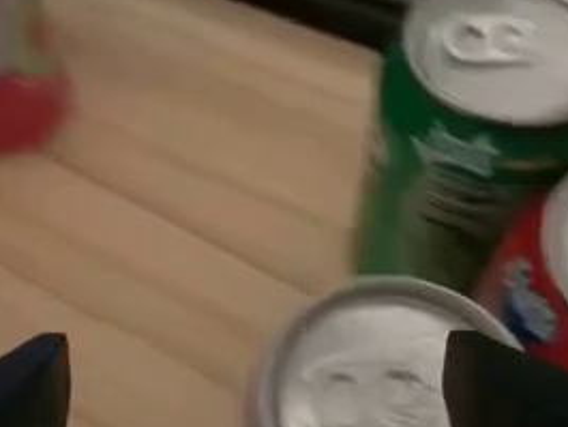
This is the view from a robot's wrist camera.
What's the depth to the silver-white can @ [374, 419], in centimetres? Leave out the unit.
14.9
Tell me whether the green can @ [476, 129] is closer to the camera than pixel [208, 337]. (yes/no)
Yes
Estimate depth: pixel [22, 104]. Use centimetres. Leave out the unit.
29.9
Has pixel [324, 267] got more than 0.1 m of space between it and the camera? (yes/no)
Yes
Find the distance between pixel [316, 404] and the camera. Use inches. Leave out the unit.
5.9
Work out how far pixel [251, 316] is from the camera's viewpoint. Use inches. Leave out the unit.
11.0
